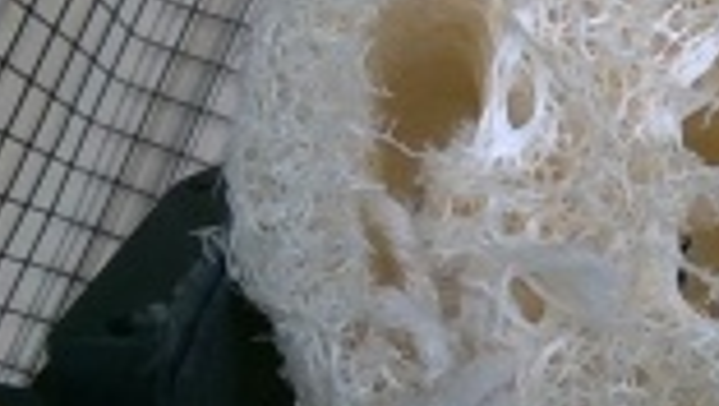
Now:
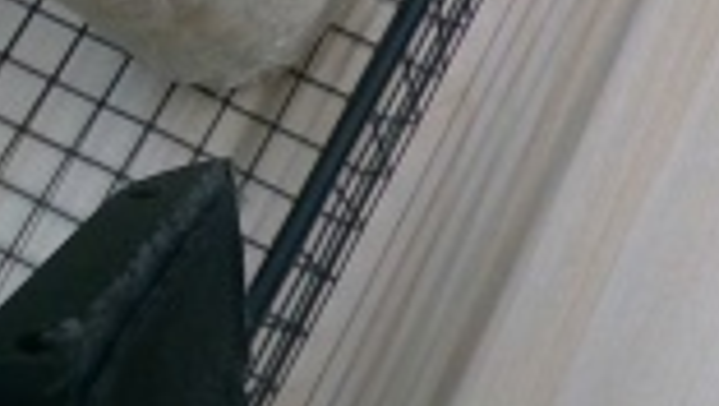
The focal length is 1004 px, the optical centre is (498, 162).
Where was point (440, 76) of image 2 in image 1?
hidden
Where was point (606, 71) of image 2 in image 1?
hidden
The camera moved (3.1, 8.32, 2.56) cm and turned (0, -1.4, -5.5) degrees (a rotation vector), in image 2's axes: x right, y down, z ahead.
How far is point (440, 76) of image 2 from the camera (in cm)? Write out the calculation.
In image 1: hidden, so can't triangulate
Depth by eye ~ 23.4 cm
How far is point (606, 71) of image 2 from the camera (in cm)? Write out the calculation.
In image 1: hidden, so can't triangulate
Depth by eye ~ 23.6 cm
